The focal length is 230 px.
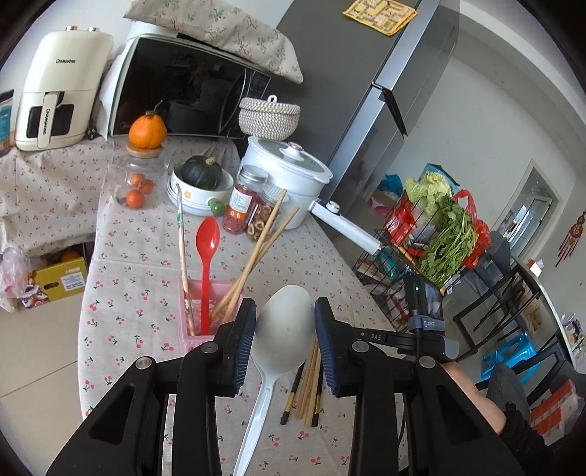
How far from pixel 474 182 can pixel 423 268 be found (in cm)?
301.0

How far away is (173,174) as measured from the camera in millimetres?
432

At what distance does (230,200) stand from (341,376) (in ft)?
1.463

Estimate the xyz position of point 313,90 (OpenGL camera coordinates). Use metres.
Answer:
(0.102, 0.590, -0.694)

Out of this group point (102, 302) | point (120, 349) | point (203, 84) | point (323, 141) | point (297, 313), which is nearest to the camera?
point (297, 313)

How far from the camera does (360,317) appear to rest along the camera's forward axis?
46.4 centimetres

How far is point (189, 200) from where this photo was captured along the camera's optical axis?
1.459ft

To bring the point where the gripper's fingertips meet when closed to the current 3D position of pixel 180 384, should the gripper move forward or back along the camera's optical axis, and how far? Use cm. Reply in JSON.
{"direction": "back", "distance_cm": 7.3}

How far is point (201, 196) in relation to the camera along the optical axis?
0.444 m

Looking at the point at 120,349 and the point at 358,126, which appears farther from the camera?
the point at 358,126

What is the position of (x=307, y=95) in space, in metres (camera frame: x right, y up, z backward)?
(0.079, 0.579, -0.711)

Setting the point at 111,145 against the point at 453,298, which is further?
the point at 453,298

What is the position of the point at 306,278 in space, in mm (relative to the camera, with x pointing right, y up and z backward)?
(44, -69, -497)

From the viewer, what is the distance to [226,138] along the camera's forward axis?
745 mm

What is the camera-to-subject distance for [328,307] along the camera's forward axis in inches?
4.43

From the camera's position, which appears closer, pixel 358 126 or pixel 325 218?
pixel 325 218

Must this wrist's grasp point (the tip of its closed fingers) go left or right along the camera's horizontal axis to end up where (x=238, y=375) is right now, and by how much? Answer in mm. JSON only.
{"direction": "left", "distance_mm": 18}

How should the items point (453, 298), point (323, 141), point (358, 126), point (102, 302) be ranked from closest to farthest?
1. point (102, 302)
2. point (358, 126)
3. point (323, 141)
4. point (453, 298)

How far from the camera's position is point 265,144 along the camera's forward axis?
0.519 meters

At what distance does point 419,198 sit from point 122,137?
2.580 feet

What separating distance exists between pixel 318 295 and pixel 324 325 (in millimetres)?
381

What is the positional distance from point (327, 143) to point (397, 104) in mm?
362

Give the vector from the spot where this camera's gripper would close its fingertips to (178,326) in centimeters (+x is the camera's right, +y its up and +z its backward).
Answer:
(-15.4, -7.9, -15.1)

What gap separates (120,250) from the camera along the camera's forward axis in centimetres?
31.6

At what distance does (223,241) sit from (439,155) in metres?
3.274

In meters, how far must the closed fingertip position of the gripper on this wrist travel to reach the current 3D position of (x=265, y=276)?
0.318

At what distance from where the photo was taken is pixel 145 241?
1.181 ft
